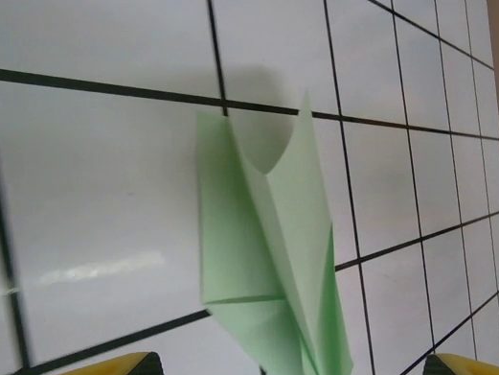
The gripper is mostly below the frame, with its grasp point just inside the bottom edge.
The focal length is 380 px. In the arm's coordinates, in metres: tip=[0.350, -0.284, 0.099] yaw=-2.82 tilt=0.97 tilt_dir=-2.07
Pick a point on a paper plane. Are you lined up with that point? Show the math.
Paper plane: pixel (271, 278)
Going straight down, the gripper lands at: (137, 336)
Gap right in the image: about 0.073 m
Gap up in the image: about 0.024 m
Image right, in the arm's axes = (cos(yaw), sin(yaw)) = (cos(-2.82), sin(-2.82)) = (-0.949, -0.316)
Image up, in the arm's axes = (-sin(yaw), cos(yaw)) = (0.316, -0.949)
Move = gap right * image right + gap up * image up = 0.073 * (-0.949, -0.316) + 0.024 * (0.316, -0.949) = (-0.062, -0.046) m
Goal = tip + move = (0.350, -0.284) + (-0.062, -0.046) = (0.288, -0.330) m
Length of the move = sqrt((-0.062)^2 + (-0.046)^2) = 0.077 m
Lined up (within 0.02 m)? 0.077 >= 0.02, so no
